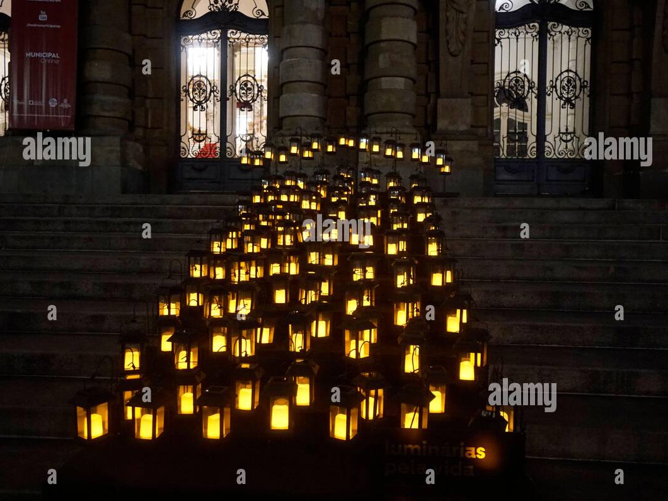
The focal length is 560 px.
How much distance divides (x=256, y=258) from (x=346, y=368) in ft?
5.41

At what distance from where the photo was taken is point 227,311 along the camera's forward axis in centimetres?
438

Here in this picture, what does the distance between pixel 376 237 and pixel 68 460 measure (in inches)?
156

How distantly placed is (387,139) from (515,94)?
171 inches

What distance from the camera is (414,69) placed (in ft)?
35.4

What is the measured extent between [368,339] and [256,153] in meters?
6.61

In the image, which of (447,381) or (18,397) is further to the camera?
(18,397)

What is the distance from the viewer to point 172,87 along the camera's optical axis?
42.4 ft

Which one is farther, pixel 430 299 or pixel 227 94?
pixel 227 94

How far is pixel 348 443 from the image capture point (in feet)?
9.89

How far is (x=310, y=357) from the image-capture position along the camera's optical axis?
383cm

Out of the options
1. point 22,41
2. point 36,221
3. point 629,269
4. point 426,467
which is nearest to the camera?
point 426,467

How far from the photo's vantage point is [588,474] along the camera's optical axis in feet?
11.6

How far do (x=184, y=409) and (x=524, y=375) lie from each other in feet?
8.46

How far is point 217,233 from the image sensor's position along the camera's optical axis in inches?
223

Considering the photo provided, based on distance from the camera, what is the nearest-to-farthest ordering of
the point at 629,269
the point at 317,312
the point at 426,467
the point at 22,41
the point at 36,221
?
the point at 426,467
the point at 317,312
the point at 629,269
the point at 36,221
the point at 22,41

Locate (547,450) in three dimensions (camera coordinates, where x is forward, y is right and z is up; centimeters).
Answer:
(374, 144, -135)

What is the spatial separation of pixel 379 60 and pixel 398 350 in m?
7.83

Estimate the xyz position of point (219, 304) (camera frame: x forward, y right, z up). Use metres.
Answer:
(4.29, -0.88, -0.42)

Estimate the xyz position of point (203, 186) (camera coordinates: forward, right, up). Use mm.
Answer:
(13067, -3044, 1479)

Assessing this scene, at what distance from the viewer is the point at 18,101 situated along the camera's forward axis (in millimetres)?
10998

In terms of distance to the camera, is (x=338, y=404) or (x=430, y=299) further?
(x=430, y=299)

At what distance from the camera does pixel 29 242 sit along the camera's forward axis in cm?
713
